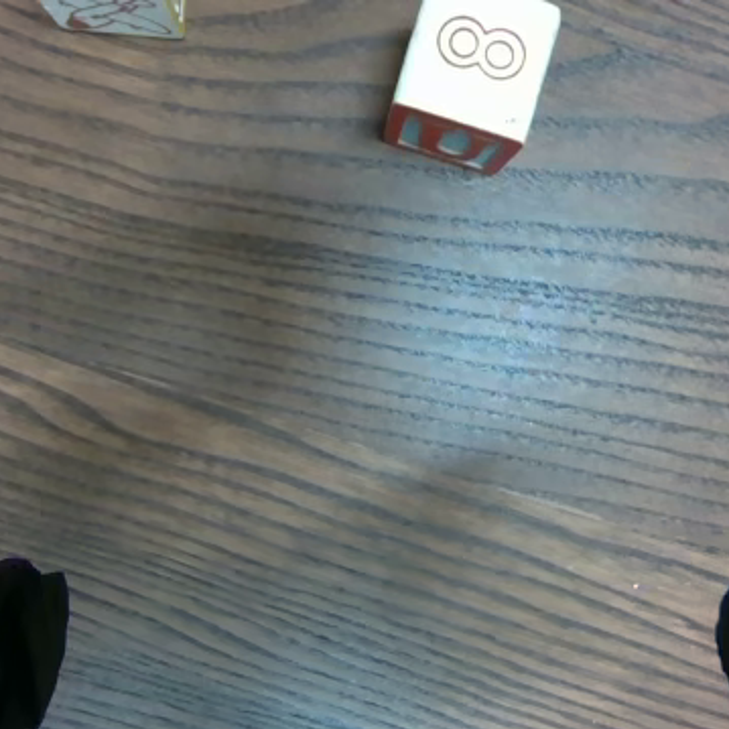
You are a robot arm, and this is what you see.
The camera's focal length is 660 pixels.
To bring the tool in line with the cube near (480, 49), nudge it right.
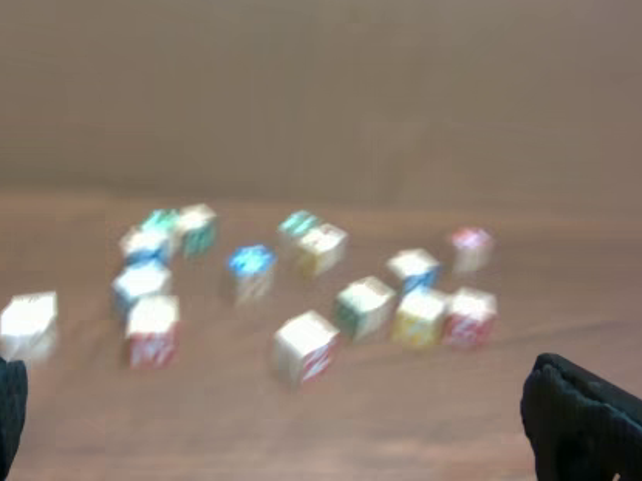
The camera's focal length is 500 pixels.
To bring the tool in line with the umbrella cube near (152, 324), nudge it left.
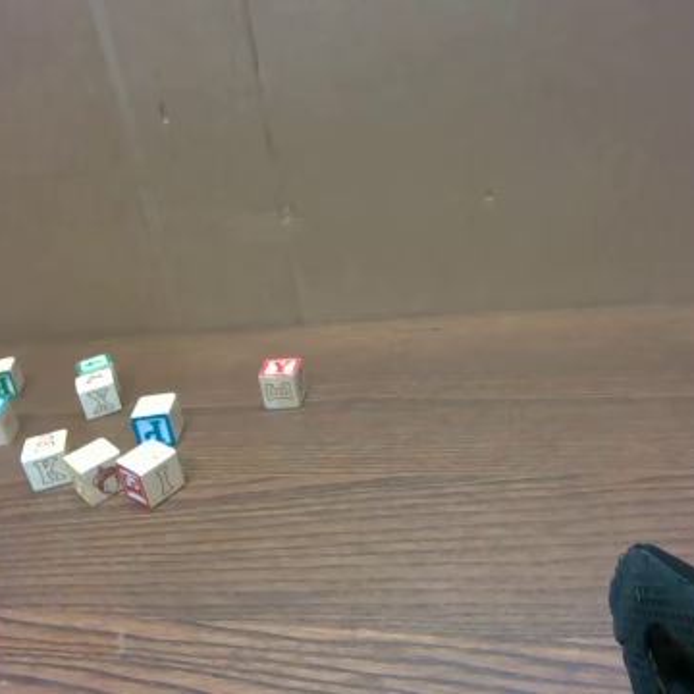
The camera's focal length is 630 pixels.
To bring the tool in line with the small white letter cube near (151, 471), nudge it left.
